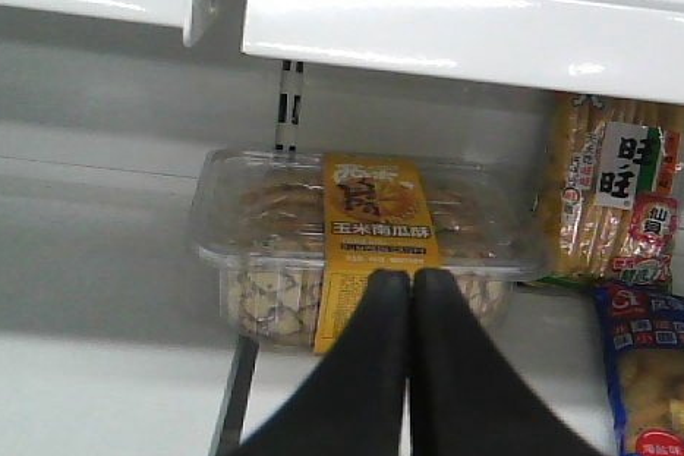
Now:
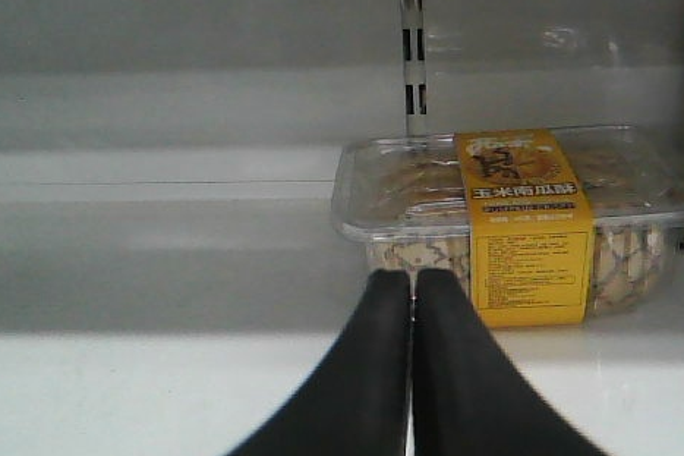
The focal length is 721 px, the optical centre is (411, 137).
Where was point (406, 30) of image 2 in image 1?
hidden
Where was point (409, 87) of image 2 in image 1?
[284, 96]
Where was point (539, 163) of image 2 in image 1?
[400, 200]
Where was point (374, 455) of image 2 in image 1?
on the gripper
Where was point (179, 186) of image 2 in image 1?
[22, 163]
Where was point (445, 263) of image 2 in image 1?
[297, 290]
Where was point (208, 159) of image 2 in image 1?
[59, 138]
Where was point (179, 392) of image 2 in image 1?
[0, 399]
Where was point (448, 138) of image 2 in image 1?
[316, 158]
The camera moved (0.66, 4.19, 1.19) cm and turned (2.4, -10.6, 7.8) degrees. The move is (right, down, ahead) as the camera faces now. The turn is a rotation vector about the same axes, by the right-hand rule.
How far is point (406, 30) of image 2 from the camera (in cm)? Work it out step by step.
Match in image 1: hidden, so can't triangulate
Depth by eye: about 60.7 cm
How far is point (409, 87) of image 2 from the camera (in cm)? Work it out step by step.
Match in image 1: (284, 96)
Lens distortion: small
Without the rotation = (284, 96) rotated by (-2.4, 10.6, -7.8) degrees = (416, 135)
Disparity in y = 135 - 87 = 48 px
Pixels from centre = 135 - 137 = -2 px
Depth = (focal length * move down - pixels from centre * move ahead) / disparity = (721 * 4.19 - (-2) * 1.19) / 48 = (3020.99 - (-2.38)) / 48 = 3023.37 / 48 = 63.0 cm
